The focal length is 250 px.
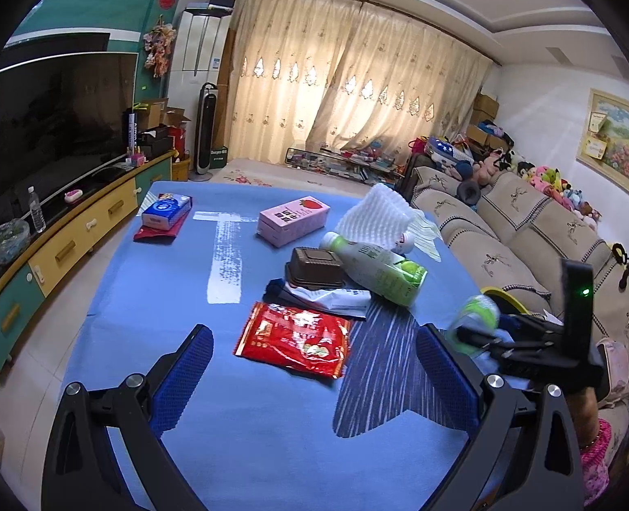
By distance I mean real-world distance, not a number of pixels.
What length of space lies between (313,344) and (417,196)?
214.3cm

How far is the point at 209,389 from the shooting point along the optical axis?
0.180 meters

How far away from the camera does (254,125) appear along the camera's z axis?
8.213 feet

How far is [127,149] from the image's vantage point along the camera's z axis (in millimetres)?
1370

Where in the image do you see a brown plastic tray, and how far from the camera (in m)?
(316,268), 0.287 m

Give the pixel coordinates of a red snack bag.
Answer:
(298,341)

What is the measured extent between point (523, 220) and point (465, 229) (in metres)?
0.619

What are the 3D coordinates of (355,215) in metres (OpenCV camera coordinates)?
(0.054, -0.053, 0.325)

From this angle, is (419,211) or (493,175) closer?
(419,211)

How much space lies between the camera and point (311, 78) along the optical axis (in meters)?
2.243

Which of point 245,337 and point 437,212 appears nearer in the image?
point 245,337

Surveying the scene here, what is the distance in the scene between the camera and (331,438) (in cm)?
16.9

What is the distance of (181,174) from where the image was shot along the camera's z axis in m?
1.961

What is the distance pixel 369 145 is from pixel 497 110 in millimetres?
1736

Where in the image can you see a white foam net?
(375, 215)

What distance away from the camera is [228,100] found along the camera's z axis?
2.299 m

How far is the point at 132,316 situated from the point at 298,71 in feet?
9.343

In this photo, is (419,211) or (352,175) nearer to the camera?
(419,211)

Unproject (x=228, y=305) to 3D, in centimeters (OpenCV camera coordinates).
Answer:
(-9.4, 5.5, 26.1)

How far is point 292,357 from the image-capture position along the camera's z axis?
0.715 feet

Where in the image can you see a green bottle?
(379, 268)

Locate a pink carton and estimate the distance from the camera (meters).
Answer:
(293, 219), 0.364 meters
